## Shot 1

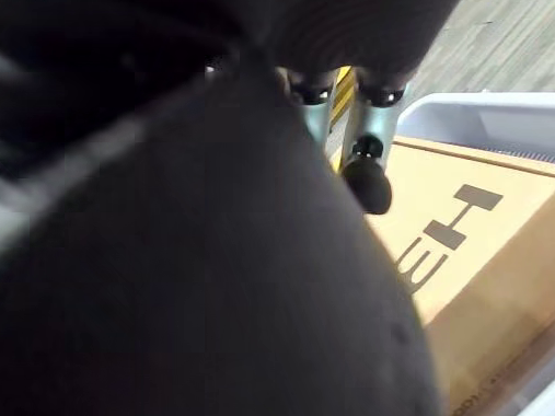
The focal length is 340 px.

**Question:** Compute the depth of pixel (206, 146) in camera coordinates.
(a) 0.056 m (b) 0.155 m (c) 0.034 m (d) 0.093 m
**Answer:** (a) 0.056 m

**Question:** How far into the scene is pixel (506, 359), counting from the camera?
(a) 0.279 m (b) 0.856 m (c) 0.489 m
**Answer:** (a) 0.279 m

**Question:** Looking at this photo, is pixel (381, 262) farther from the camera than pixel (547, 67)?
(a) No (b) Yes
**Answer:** (a) No

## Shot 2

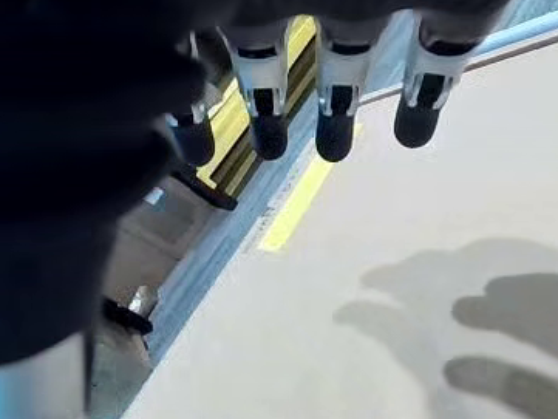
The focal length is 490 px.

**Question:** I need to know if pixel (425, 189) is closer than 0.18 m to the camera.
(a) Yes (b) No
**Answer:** (b) No

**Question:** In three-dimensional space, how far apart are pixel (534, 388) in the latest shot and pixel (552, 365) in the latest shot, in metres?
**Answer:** 0.012 m

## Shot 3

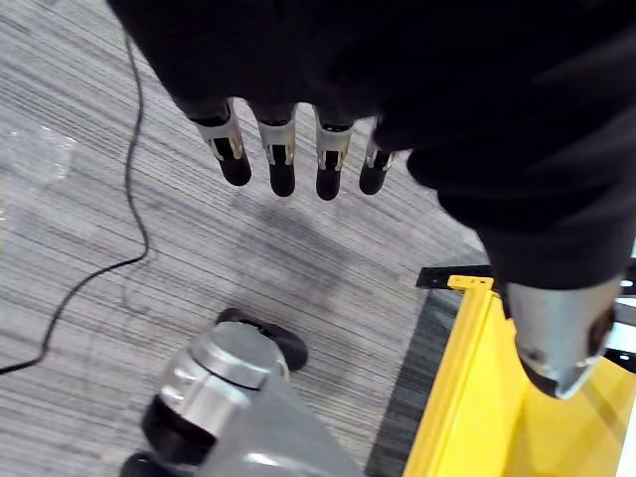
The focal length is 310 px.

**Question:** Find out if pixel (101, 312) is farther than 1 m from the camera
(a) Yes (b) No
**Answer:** (b) No

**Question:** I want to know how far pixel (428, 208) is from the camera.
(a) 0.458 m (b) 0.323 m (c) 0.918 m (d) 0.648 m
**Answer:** (d) 0.648 m

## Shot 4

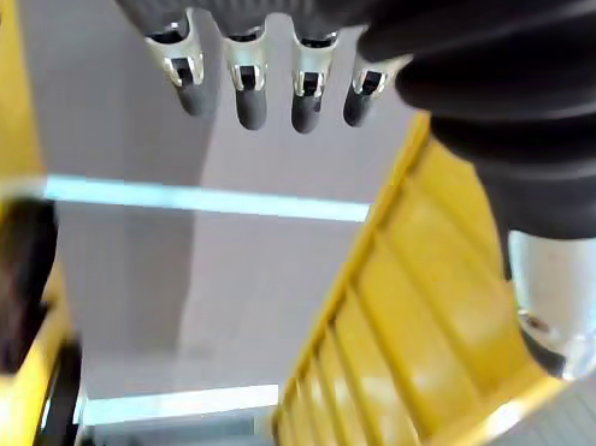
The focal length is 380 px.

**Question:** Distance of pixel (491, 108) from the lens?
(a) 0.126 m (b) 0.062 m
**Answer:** (b) 0.062 m

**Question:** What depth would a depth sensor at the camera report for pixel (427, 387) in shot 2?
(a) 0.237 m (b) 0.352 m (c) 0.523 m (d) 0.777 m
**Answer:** (a) 0.237 m

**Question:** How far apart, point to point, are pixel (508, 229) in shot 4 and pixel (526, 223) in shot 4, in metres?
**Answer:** 0.013 m

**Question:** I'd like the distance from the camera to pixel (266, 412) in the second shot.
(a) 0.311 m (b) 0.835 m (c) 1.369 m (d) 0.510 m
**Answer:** (a) 0.311 m

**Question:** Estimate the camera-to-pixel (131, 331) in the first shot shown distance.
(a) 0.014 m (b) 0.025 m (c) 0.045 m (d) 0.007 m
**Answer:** (c) 0.045 m

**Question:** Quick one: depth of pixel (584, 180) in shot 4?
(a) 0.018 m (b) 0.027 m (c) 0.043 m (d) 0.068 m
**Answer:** (d) 0.068 m

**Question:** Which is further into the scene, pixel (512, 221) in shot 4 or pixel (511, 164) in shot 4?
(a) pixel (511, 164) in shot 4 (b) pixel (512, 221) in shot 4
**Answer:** (b) pixel (512, 221) in shot 4

